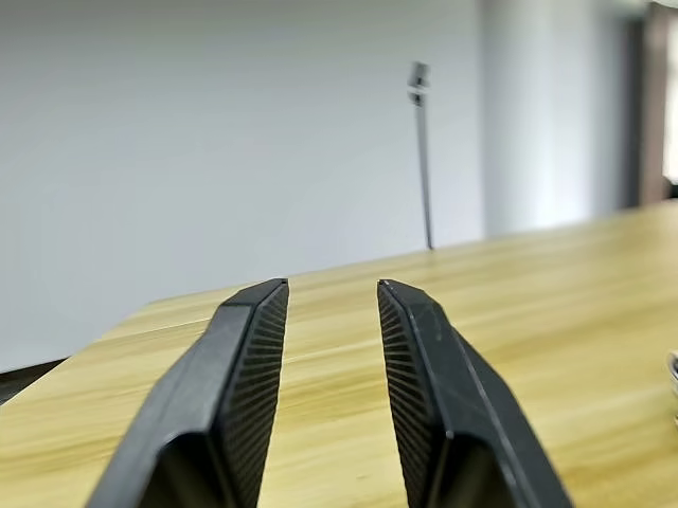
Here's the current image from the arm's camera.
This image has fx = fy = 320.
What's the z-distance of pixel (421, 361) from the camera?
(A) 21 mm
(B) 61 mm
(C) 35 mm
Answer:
B
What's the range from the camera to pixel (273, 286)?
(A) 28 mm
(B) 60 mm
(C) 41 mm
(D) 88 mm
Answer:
D
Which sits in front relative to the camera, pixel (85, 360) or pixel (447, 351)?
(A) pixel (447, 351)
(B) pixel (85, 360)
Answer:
A
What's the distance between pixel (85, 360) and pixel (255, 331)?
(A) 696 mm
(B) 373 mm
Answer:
A
